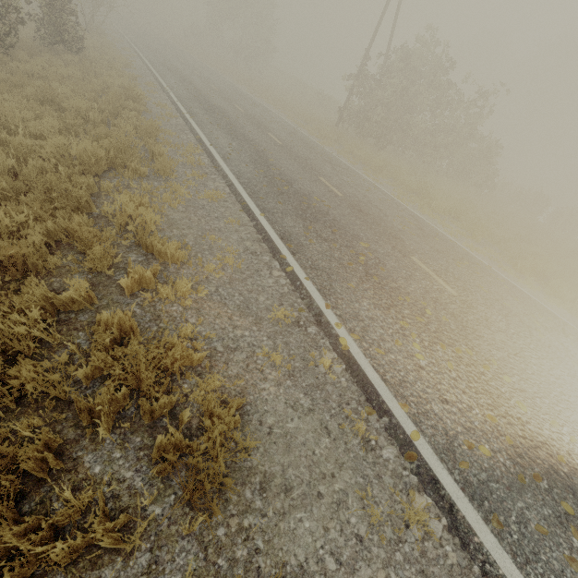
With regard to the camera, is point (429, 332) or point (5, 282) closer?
point (5, 282)

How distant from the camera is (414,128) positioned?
19676mm

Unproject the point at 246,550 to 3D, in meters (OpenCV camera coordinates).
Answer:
(-0.35, 2.22, 2.52)

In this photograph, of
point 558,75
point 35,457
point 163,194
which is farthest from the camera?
point 558,75

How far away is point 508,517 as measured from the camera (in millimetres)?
3236

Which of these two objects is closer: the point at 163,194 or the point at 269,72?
the point at 163,194

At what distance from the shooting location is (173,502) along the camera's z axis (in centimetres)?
262

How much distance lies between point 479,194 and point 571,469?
20.2 meters

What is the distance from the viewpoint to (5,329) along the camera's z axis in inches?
116

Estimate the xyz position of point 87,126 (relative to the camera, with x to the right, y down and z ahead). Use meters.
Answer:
(-5.60, -4.51, 8.20)

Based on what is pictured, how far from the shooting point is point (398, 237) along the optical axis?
8.52 meters

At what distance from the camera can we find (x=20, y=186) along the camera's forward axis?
5.28 m

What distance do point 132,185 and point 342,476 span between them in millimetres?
6898

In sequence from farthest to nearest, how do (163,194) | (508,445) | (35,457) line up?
(163,194), (508,445), (35,457)

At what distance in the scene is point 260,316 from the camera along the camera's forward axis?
4.74m

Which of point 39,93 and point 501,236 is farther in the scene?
point 501,236

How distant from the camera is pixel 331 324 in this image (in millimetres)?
4888

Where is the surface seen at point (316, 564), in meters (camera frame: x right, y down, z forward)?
(0.24, 2.40, 2.59)
